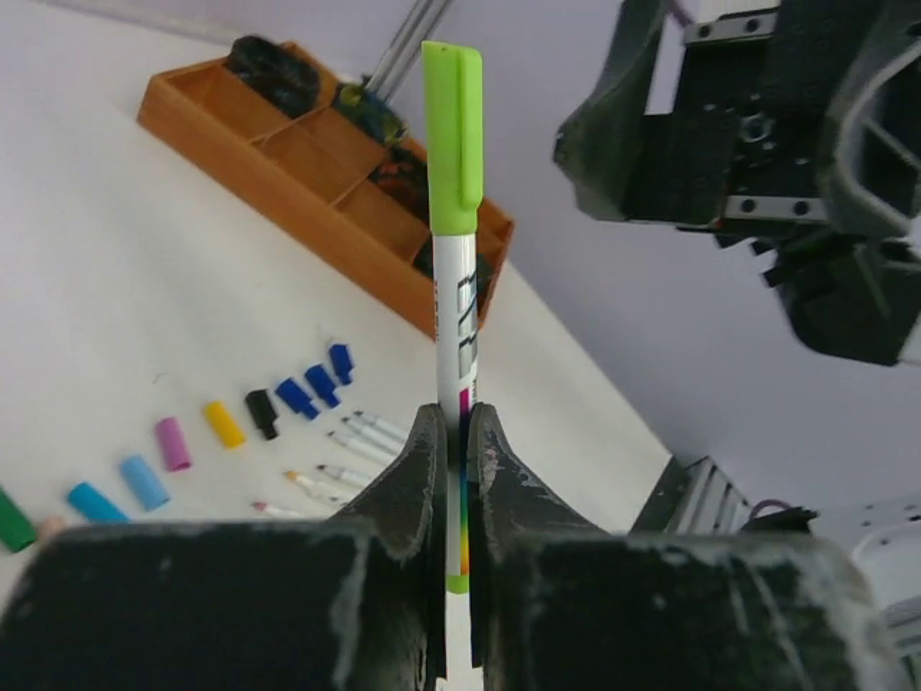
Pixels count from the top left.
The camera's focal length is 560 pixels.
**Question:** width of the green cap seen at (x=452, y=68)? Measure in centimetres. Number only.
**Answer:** 1.2

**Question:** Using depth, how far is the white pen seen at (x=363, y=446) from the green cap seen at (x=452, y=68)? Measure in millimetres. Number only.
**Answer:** 327

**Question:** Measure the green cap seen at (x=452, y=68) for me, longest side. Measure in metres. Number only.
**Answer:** 0.038

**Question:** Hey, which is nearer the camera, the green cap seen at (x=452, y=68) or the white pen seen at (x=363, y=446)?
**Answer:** green cap

